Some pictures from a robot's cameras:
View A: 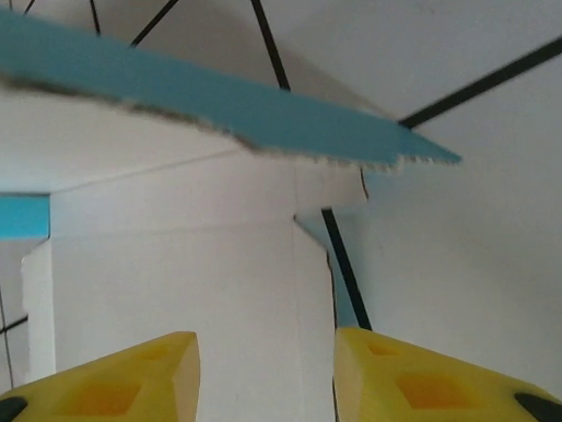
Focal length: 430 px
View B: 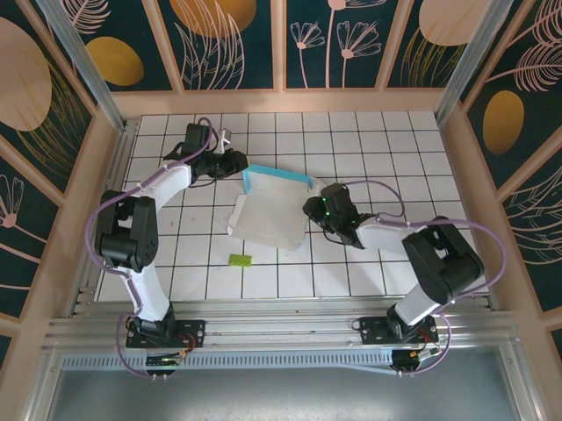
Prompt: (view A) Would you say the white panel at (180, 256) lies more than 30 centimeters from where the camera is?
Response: No.

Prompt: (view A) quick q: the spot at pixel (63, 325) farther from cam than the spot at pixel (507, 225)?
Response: Yes.

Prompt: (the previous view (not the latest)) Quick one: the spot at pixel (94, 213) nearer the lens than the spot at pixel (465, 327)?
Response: No.

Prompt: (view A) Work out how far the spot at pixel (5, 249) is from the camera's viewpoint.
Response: Approximately 31.6 centimeters.

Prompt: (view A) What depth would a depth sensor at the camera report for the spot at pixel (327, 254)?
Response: Somewhere near 14.0 centimeters.

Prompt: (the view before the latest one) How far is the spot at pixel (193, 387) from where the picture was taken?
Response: Maybe 9.0 centimeters.

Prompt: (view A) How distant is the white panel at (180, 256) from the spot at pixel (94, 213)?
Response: Roughly 7.5 centimeters.

